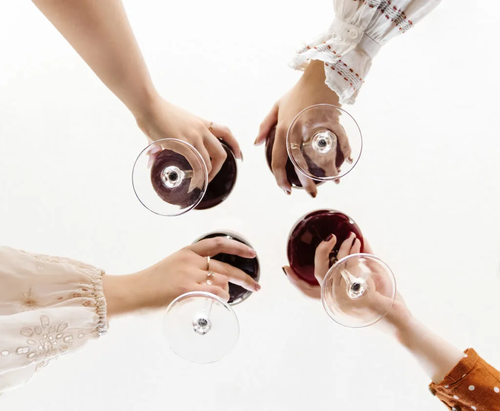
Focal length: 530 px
1. Not the length, the width: how wide is the wine glass at (208, 313) (centimetres)? Digits only.
7.9
2. Between the wine glass at (208, 313) and the ruffled cuff at (341, 58), what's the distance (centimetres)? Digits only.
31.8
